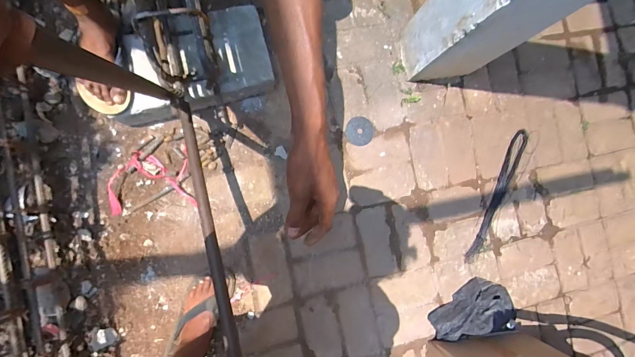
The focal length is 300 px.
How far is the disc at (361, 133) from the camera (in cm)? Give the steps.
Endpoints: (344, 130), (375, 130)
Physical size ~ 9.2 cm
Size in the image = 375 - 344 = 31 px
Distance from the camera = focal length * physical size / size in the image = 300 * 9.2 / 31 = 89.0 cm
